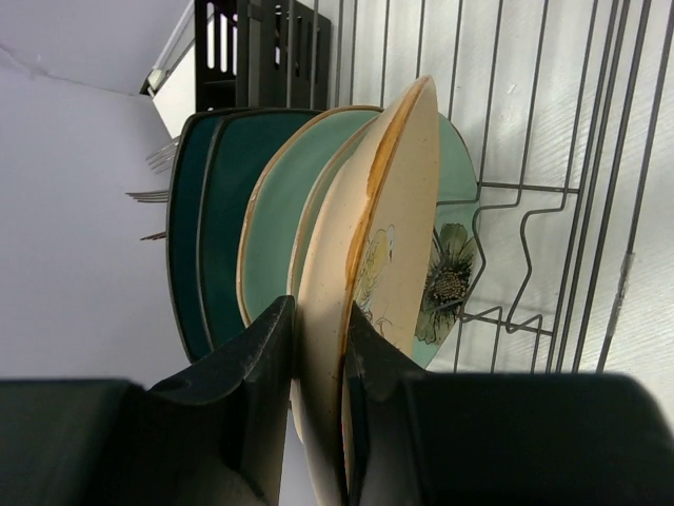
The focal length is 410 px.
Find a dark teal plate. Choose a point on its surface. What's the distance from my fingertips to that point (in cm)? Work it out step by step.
Where the fingertips would meet: pixel (317, 306), depth ≈ 14.9 cm
Dark teal plate: pixel (246, 139), depth ≈ 24.3 cm
Forward = object depth - fingertip depth = 24.3 - 14.9 = 9.4 cm
Right of the fingertips ≈ -4.5 cm
Down from the fingertips ≈ -8.8 cm
Total distance = √(forward² + right² + down²) = √(9.4² + (-4.5)² + (-8.8)²) = 13.6 cm
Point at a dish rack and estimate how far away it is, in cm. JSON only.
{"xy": [549, 84], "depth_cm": 30.6}
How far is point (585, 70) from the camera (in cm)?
29.2
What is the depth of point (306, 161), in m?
0.23
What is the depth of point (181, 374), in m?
0.08
